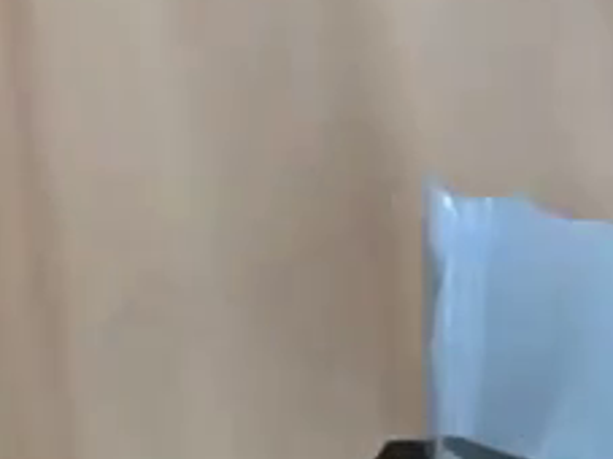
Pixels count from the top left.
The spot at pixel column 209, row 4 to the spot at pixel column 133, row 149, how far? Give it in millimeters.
The spot at pixel column 133, row 149 lies at a distance from the spot at pixel column 209, row 4 of about 34 millimeters.
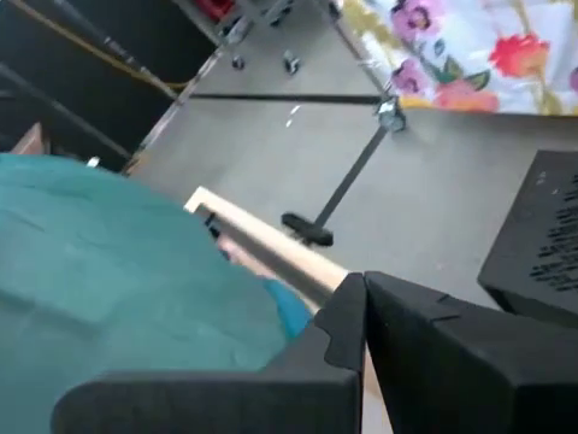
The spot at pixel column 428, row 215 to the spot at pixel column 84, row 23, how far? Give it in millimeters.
The spot at pixel column 84, row 23 lies at a distance from the spot at pixel column 428, row 215 of about 3828 millimeters.
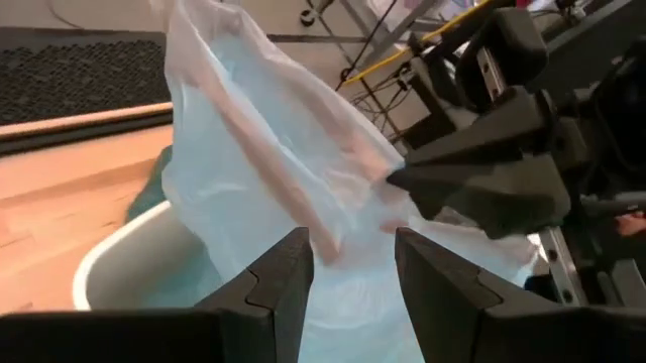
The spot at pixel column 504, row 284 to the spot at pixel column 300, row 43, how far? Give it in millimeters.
The spot at pixel column 300, row 43 lies at a distance from the spot at pixel column 504, row 284 of about 2781 millimeters.
